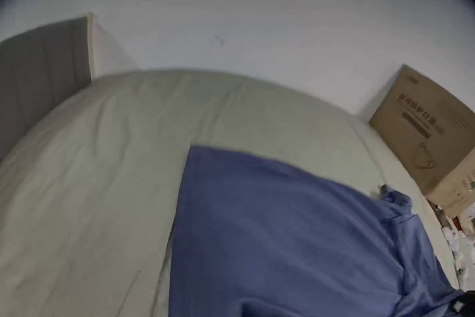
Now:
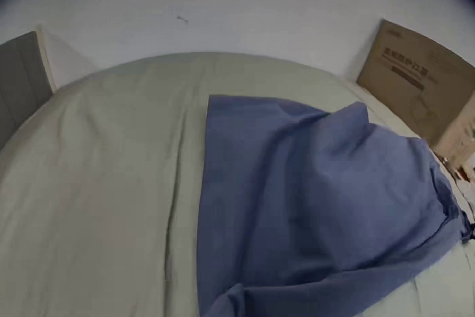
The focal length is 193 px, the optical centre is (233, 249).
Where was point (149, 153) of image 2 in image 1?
[168, 168]
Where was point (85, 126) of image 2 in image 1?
[118, 128]
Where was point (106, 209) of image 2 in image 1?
[130, 204]
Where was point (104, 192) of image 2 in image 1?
[130, 190]
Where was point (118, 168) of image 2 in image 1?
[143, 175]
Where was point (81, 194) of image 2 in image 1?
[112, 187]
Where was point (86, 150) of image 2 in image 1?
[118, 152]
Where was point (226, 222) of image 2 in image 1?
[211, 230]
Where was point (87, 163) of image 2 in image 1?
[119, 163]
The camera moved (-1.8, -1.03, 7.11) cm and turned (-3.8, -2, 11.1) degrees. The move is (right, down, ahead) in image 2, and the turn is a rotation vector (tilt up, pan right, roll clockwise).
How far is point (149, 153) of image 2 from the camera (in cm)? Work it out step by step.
Same point in image 1: (168, 168)
Lens distortion: too large to triangulate
Depth ~ 18.0 cm
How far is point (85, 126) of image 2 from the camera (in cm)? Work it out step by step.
Same point in image 1: (118, 128)
Lens distortion: too large to triangulate
Depth ~ 20.7 cm
